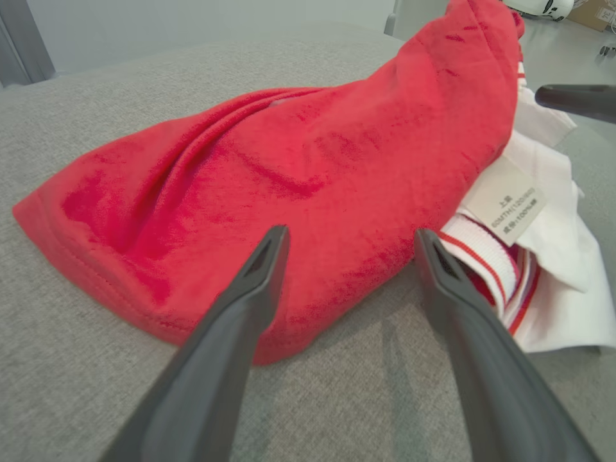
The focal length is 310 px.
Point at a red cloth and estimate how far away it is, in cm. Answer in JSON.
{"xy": [351, 162], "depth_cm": 14.4}
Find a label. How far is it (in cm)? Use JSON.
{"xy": [505, 201], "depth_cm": 13.2}
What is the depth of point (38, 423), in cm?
9.4
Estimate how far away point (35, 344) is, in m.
0.108
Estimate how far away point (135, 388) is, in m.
0.106
